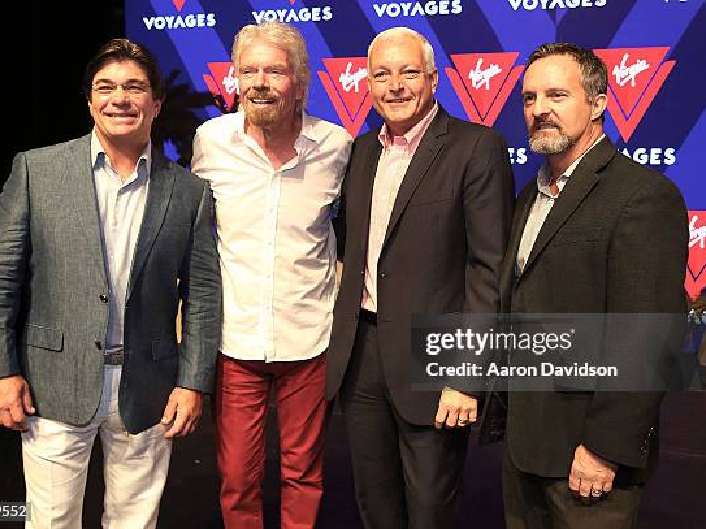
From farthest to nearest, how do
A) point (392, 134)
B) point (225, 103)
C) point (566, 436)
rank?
1. point (225, 103)
2. point (392, 134)
3. point (566, 436)

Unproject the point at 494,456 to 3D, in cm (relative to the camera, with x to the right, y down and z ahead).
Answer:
(69, 94, 363)

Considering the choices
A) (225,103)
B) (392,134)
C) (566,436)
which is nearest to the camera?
(566,436)

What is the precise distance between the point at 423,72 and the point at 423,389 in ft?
2.91

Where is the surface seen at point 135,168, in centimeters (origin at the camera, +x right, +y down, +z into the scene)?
(-58, -26, 197)

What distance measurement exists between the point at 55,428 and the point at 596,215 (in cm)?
147

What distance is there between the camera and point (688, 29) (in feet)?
13.8

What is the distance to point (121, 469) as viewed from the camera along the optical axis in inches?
80.2

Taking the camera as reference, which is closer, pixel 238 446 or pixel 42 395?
pixel 42 395

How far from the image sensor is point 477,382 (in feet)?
6.57

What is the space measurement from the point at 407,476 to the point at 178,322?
10.1 ft

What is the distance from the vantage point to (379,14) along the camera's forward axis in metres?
4.64

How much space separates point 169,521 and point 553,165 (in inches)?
80.7

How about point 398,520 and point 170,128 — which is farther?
point 170,128

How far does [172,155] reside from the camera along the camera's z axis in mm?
5184

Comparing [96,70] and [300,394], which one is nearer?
[96,70]

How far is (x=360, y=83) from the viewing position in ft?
15.6

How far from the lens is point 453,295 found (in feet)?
6.71

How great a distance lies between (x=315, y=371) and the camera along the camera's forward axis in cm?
230

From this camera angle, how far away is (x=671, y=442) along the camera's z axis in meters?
3.73

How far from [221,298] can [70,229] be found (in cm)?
50

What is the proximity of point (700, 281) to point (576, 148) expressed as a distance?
3.06m

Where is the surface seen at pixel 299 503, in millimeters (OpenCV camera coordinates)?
(-175, 783, 2411)
